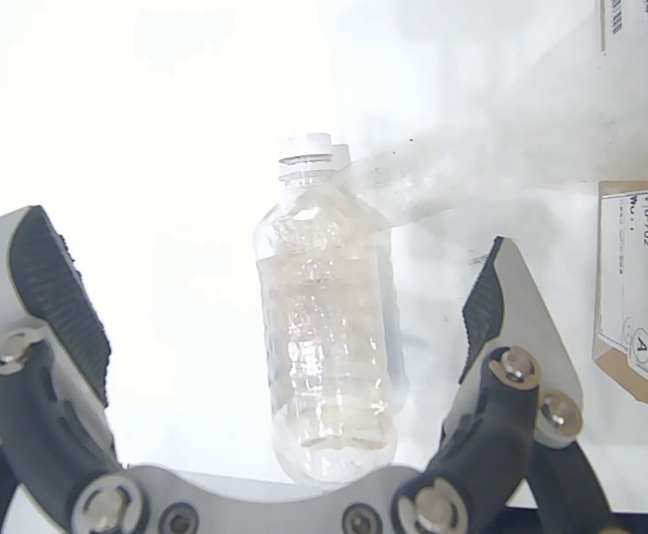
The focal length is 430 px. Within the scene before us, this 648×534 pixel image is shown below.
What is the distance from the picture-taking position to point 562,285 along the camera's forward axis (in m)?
0.252

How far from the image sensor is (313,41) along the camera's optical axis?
0.247 metres

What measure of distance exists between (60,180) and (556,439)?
320mm

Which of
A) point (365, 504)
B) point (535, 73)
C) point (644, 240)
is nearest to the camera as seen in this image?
point (365, 504)

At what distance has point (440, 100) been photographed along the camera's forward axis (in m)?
0.244

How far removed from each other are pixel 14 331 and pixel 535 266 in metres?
0.249

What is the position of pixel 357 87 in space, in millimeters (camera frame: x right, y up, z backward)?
(21, 105, -249)

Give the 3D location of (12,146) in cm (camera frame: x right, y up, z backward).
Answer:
(-23.2, 8.8, -28.7)

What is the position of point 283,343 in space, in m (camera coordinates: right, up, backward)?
(-0.022, -0.041, -0.235)

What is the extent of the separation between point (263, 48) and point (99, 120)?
0.410 ft

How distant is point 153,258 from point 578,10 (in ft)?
0.955

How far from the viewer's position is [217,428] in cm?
29.7

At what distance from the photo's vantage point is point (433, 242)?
25.9 centimetres

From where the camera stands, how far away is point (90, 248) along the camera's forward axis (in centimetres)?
29.1

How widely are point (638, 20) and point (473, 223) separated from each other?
12.0 cm

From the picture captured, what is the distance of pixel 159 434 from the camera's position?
0.306 metres

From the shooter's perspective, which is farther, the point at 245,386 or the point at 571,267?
the point at 245,386

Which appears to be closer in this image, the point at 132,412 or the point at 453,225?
the point at 453,225

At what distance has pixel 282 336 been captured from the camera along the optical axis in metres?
0.235

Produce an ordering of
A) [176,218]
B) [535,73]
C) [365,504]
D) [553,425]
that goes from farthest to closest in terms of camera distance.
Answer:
[176,218] → [535,73] → [553,425] → [365,504]

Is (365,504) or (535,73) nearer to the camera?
(365,504)

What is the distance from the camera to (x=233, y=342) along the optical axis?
0.286 meters

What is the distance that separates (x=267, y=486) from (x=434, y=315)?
16.0cm
